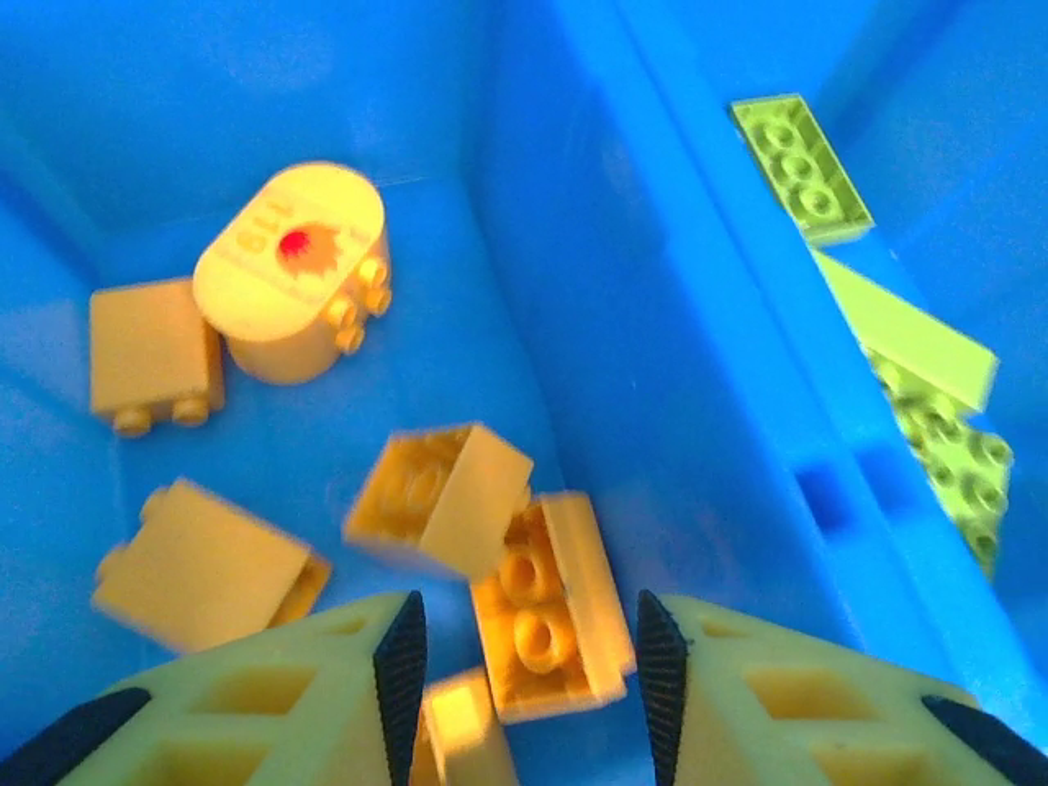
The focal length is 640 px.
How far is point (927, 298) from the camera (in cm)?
23.3
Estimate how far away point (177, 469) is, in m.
0.185
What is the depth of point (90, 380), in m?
0.179
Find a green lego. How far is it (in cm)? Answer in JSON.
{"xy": [809, 180], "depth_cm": 24.2}
